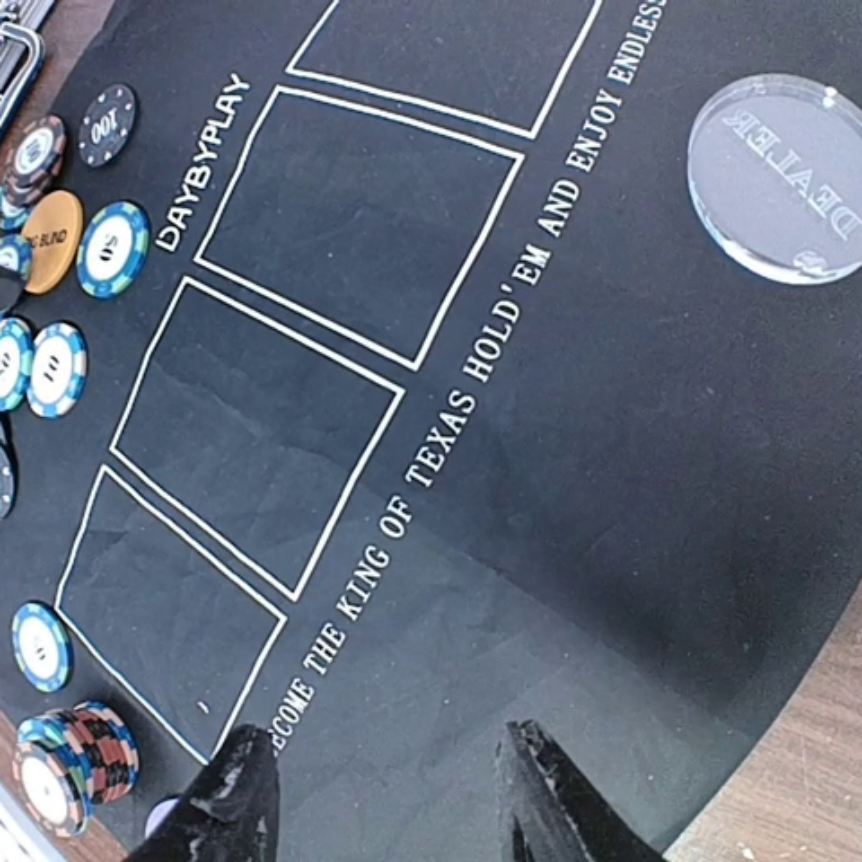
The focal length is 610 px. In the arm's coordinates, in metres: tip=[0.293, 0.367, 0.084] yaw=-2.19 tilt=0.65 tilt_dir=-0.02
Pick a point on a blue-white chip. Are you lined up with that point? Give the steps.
Blue-white chip: pixel (114, 243)
Where the gripper would land if lowered vertically: (484, 658)
Gap right in the picture: about -0.141 m
Gap up in the picture: about 0.144 m
Picture right, in the arm's axes = (cos(yaw), sin(yaw)) = (cos(-2.19), sin(-2.19)) = (-0.580, -0.814)
Picture up, in the arm's axes = (-sin(yaw), cos(yaw)) = (0.814, -0.580)
Move = gap right * picture right + gap up * picture up = -0.141 * (-0.580, -0.814) + 0.144 * (0.814, -0.580) = (0.199, 0.031) m
Target = tip + move = (0.293, 0.367) + (0.199, 0.031) = (0.492, 0.398) m
Distance to move = sqrt(0.199^2 + 0.031^2) = 0.201 m
Lined up (within 0.02 m)? 0.201 >= 0.02, so no
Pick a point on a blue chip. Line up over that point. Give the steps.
Blue chip: pixel (42, 647)
Where the gripper would land if lowered vertically: (484, 658)
Gap right in the picture: about -0.187 m
Gap up in the picture: about -0.022 m
Picture right, in the arm's axes = (cos(yaw), sin(yaw)) = (cos(-2.19), sin(-2.19)) = (-0.580, -0.814)
Picture up, in the arm's axes = (-sin(yaw), cos(yaw)) = (0.814, -0.580)
Move = gap right * picture right + gap up * picture up = -0.187 * (-0.580, -0.814) + (-0.022) * (0.814, -0.580) = (0.091, 0.165) m
Target = tip + move = (0.293, 0.367) + (0.091, 0.165) = (0.384, 0.532) m
Distance to move = sqrt(0.091^2 + 0.165^2) = 0.188 m
Lined up to begin with (within 0.02 m)? 0.188 >= 0.02, so no
